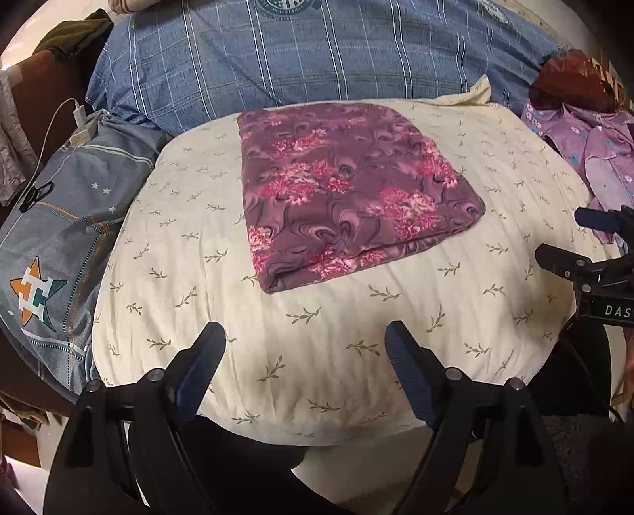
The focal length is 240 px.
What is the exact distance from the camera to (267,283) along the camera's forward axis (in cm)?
18.1

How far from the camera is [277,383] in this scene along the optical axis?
151 millimetres

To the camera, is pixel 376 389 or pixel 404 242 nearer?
pixel 376 389

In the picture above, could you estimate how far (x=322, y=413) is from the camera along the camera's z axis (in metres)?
0.141

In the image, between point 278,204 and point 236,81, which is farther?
point 236,81

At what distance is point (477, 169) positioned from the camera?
0.248 m

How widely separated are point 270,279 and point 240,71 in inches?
17.51

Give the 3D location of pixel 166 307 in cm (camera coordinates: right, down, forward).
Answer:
(-12.5, 4.1, 18.4)

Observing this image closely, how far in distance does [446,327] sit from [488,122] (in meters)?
0.461

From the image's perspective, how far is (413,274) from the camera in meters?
0.183

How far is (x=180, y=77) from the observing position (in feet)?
1.099

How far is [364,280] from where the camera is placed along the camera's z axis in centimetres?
18.4

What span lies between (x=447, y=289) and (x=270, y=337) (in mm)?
141

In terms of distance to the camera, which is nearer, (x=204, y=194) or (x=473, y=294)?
(x=473, y=294)

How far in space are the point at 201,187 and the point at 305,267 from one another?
0.199 m

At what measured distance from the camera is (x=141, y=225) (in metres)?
0.266

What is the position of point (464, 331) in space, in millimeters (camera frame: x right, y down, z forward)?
(117, 54, 151)
